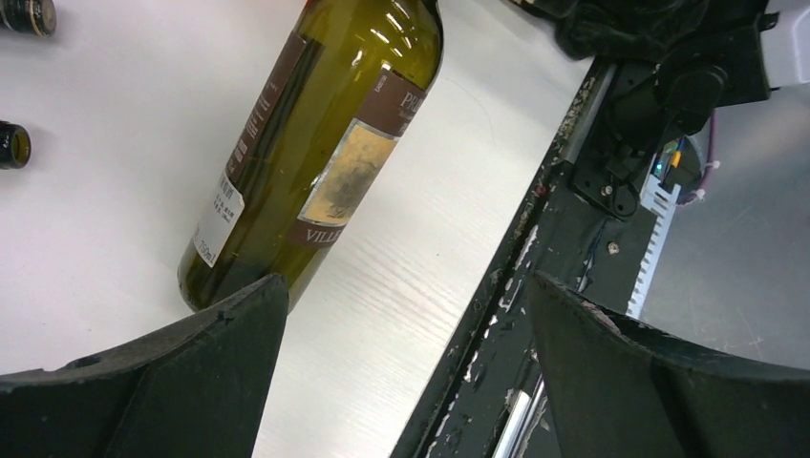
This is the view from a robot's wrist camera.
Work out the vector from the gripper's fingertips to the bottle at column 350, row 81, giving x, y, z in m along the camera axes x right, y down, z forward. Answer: [-0.026, -0.086, 0.037]
